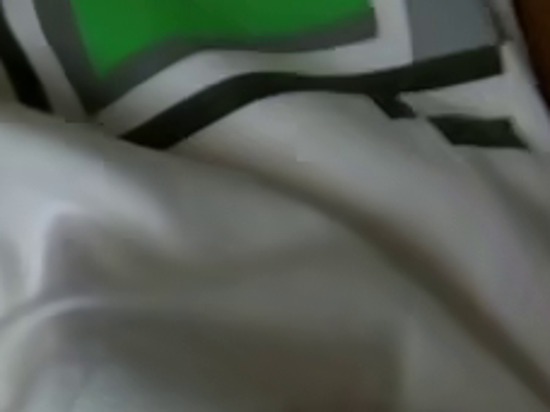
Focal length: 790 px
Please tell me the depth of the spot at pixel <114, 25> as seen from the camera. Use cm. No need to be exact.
16
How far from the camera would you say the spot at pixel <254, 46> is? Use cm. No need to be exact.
17
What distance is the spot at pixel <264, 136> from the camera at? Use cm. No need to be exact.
16
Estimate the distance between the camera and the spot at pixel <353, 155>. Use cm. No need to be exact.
16
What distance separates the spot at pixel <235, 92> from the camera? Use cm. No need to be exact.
16
